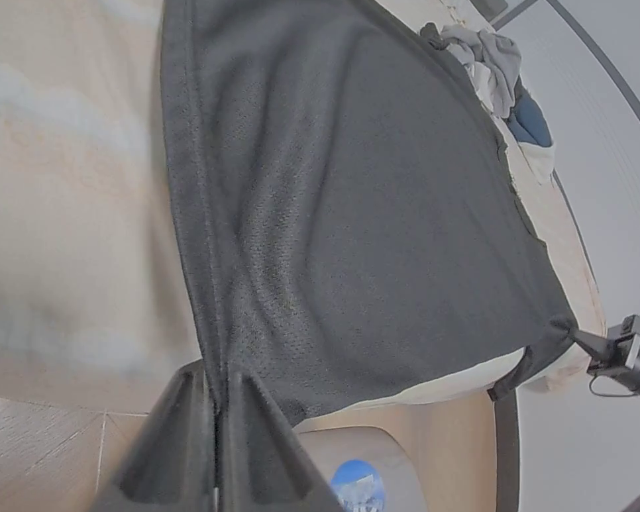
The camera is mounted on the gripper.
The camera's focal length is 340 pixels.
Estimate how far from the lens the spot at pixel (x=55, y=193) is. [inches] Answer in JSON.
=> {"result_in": 3.2}
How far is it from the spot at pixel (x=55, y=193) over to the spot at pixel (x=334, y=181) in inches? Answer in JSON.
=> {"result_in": 5.4}
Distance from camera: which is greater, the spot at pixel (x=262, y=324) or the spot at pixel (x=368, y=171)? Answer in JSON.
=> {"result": "spot at pixel (x=368, y=171)"}
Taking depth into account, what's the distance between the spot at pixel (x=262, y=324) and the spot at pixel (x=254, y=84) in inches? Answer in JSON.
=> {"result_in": 4.6}
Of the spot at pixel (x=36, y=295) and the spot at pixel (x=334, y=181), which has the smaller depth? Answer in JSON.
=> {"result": "spot at pixel (x=36, y=295)"}
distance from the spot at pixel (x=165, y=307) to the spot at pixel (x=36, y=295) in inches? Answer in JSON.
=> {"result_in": 1.6}
